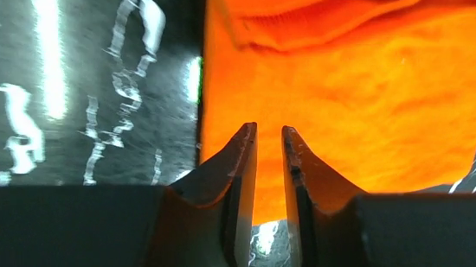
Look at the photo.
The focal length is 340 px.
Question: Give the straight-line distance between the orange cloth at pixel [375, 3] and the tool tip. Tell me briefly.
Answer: Right now, the orange cloth at pixel [375, 3] is 0.086 meters from the gripper tips.

